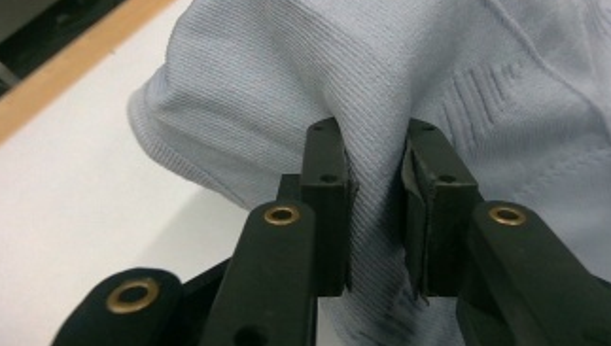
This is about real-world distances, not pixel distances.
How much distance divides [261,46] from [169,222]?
13.6cm

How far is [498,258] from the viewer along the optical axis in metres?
0.062

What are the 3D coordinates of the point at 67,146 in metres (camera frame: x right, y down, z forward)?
(-0.160, -0.018, 0.291)

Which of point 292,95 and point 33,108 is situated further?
point 33,108

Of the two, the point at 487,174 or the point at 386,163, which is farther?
the point at 487,174

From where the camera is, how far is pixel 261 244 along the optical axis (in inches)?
2.70

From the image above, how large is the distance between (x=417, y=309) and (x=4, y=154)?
1.052 feet

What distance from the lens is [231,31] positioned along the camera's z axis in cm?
12.4

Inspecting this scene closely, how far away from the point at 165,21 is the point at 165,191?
17.7cm

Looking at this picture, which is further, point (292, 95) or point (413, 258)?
point (292, 95)

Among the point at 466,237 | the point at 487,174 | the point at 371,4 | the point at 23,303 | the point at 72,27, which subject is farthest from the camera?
the point at 72,27

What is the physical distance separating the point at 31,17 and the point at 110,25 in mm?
1319

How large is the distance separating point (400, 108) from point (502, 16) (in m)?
0.068

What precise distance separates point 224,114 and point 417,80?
5.8 centimetres

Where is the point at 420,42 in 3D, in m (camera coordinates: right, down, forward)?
(0.032, -0.036, 0.110)

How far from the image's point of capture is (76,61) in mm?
388

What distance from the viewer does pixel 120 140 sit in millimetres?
278

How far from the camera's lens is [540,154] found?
0.448 feet

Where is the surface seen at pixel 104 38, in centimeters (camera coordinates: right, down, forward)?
(-18.6, -12.5, 39.6)

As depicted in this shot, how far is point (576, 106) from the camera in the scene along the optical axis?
139mm

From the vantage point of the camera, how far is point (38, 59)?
1.718 meters

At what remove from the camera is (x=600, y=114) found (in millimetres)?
140

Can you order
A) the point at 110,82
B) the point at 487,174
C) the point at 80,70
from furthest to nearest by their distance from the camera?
1. the point at 80,70
2. the point at 110,82
3. the point at 487,174
